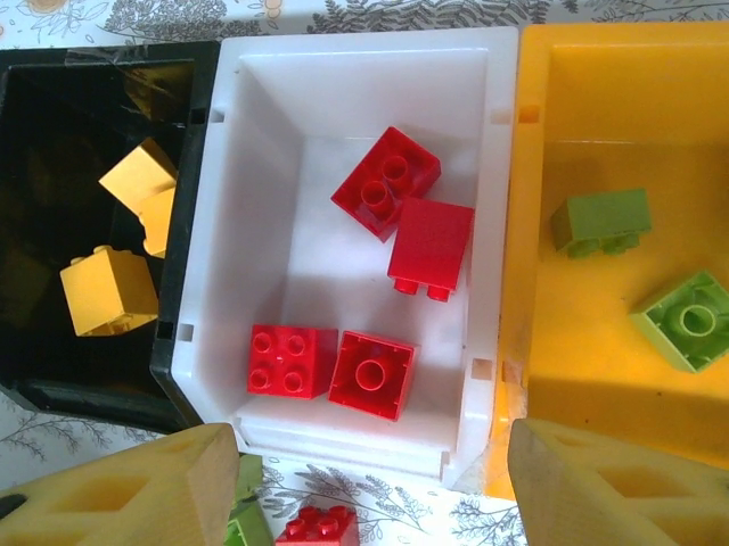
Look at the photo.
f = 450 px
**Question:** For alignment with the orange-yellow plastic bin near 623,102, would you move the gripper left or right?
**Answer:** right

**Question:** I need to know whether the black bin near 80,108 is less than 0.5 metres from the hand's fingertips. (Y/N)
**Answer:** Y

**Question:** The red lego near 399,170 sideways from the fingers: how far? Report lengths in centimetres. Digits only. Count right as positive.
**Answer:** +1.5

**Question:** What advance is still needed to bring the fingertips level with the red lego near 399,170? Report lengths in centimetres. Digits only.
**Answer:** 14.1

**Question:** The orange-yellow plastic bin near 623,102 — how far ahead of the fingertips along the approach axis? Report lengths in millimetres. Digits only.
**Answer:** 123

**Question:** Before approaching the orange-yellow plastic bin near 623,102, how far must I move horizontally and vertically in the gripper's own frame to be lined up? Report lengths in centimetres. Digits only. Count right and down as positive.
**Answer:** (+10.5, -5.9)

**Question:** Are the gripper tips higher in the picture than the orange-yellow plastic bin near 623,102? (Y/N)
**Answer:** N

